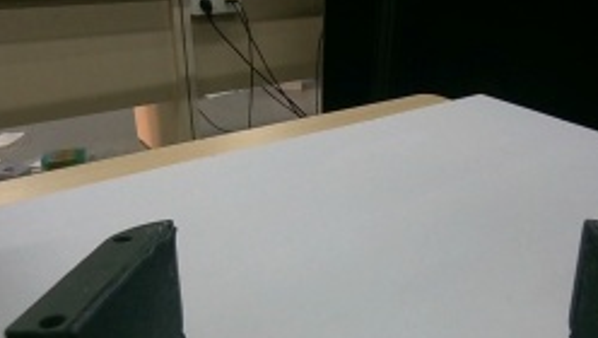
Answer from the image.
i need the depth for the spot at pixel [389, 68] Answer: 155.6 centimetres
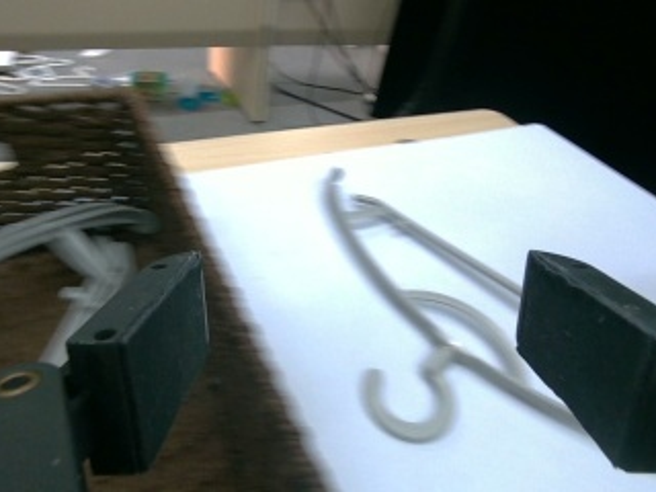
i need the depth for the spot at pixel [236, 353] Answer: 19.9 centimetres
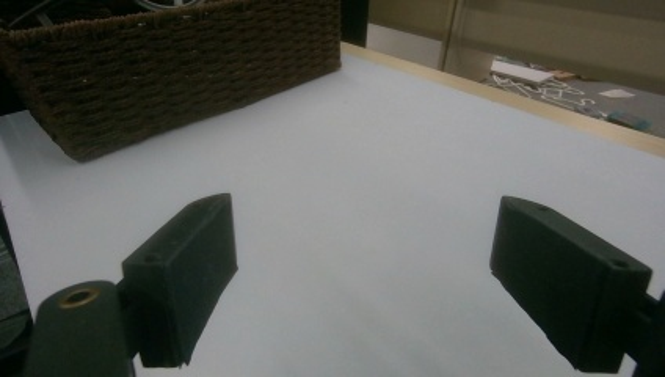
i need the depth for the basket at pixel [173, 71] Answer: 36.2 centimetres
